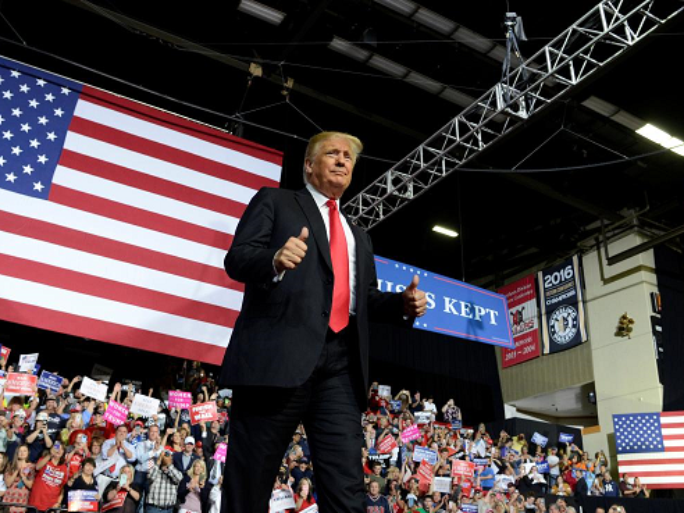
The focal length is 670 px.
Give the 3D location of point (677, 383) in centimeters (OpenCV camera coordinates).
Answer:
(576, 217, 1176)

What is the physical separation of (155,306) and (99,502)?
5.77 ft

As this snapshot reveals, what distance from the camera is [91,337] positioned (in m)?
5.28

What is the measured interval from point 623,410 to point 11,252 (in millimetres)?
10584

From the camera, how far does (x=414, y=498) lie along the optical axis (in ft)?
26.5

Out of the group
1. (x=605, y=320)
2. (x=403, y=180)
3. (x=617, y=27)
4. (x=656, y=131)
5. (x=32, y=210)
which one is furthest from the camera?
(x=605, y=320)

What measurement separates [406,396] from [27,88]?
892cm

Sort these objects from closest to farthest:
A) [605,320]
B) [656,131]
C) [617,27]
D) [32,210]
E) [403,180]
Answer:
[32,210] < [617,27] < [403,180] < [656,131] < [605,320]

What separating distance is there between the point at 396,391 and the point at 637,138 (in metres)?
6.83

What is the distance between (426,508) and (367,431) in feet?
5.37

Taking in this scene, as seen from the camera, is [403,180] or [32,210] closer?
[32,210]

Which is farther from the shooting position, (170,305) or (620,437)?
(620,437)

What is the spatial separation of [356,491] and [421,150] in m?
7.44

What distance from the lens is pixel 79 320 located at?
5.33 meters

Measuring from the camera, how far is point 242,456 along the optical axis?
1.39 metres

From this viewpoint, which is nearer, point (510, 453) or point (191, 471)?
point (191, 471)

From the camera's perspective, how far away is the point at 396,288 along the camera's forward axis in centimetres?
825

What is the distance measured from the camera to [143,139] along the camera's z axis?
6.34 metres

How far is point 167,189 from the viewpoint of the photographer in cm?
616

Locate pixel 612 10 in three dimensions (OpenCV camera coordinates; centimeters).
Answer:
(263, -240, 665)

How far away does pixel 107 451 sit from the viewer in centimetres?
612

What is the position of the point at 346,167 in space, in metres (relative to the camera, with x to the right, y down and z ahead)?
(0.01, -0.23, 1.70)

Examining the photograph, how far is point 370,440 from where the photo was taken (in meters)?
9.23
